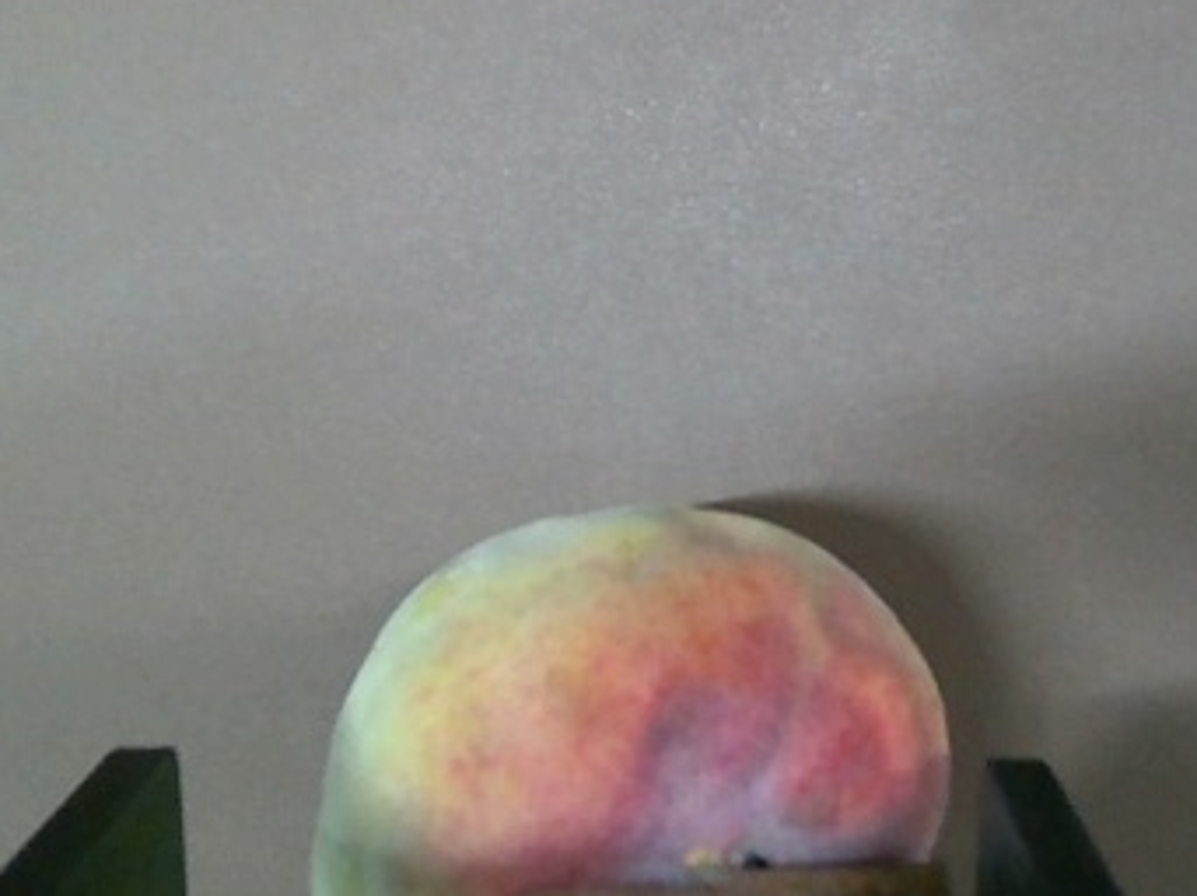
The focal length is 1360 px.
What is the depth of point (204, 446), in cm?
23.3
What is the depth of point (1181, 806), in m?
0.184
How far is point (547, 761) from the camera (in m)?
0.143
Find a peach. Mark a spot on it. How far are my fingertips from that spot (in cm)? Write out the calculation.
Where the fingertips would meet: pixel (591, 789), depth ≈ 16.4 cm
Peach: pixel (621, 694), depth ≈ 14.4 cm
Ahead = object depth - fingertip depth = 14.4 - 16.4 = -2.0 cm
Right of the fingertips ≈ 0.4 cm
Down from the fingertips ≈ -1.7 cm
Distance = √(ahead² + right² + down²) = √((-2.0)² + 0.4² + (-1.7)²) = 2.7 cm
